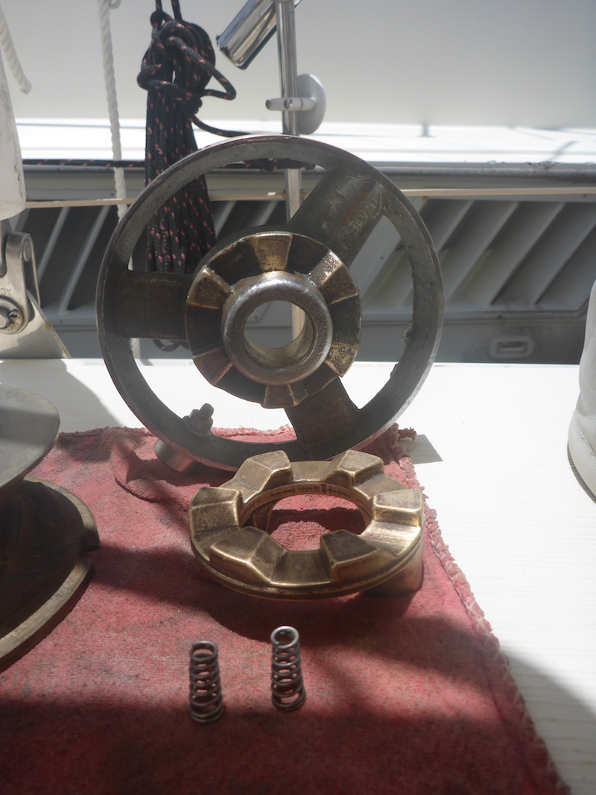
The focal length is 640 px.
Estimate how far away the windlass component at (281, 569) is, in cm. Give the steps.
Opposite edges: (189, 524), (424, 526)
Actual span ≈ 9.0 cm
Span in pixels = √((424 − 189)² + (526 − 524)²) = 235 px
Distance = focal length × actual span / span in pixels = 640 × 9.0 / 235 = 24.5 cm
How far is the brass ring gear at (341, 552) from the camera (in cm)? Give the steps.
Opposite edges: (189, 525), (423, 525)
Actual span ≈ 8.9 cm
Span in pixels = 423 − 189 = 234 px
Distance = focal length × actual span / span in pixels = 640 × 8.9 / 234 = 24.3 cm
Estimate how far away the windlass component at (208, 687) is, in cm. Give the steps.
Opposite edges: (205, 640), (206, 723)
Actual span ≈ 3.1 cm
Span in pixels = √((206 − 205)² + (723 − 640)²) = 83 px
Distance = focal length × actual span / span in pixels = 640 × 3.1 / 83 = 23.9 cm
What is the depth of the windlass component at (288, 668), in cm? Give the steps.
Opposite edges: (285, 625), (289, 711)
Actual span ≈ 3.2 cm
Span in pixels = √((289 − 285)² + (711 − 625)²) = 86 px
Distance = focal length × actual span / span in pixels = 640 × 3.2 / 86 = 23.8 cm
